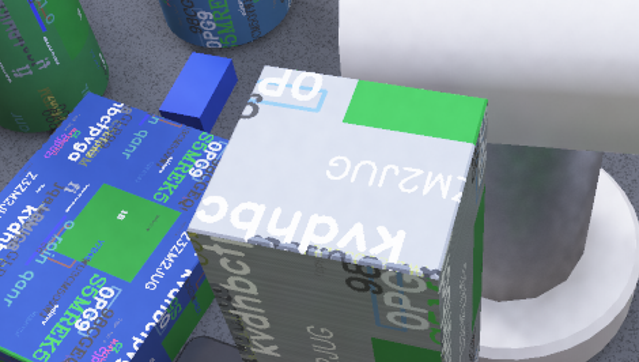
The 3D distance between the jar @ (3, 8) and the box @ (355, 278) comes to 0.338 m.
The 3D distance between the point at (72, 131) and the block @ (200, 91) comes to 0.081 m.
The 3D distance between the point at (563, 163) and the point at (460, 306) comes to 0.088 m.
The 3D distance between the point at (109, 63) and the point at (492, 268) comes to 0.329 m.
